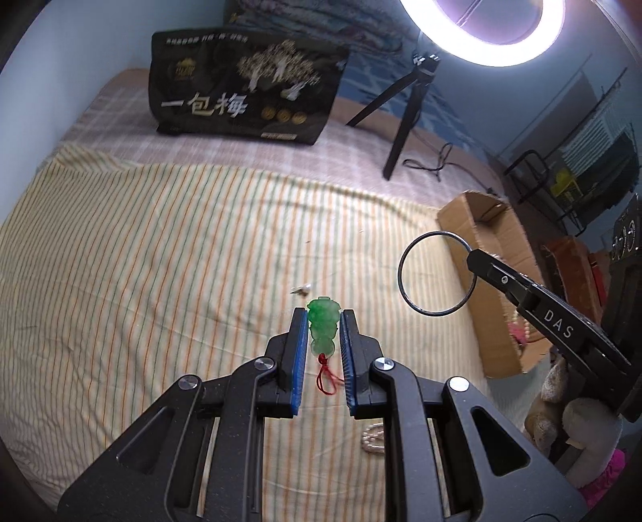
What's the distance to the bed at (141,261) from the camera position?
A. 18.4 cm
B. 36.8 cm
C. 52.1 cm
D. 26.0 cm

A

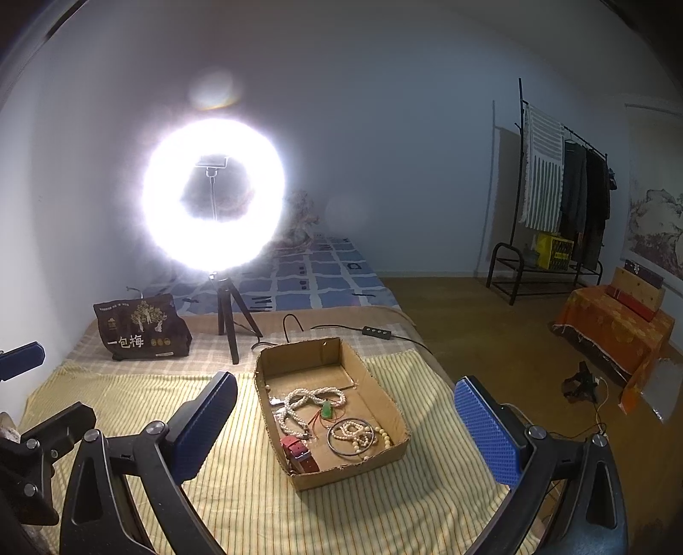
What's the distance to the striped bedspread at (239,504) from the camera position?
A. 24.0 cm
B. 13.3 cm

A

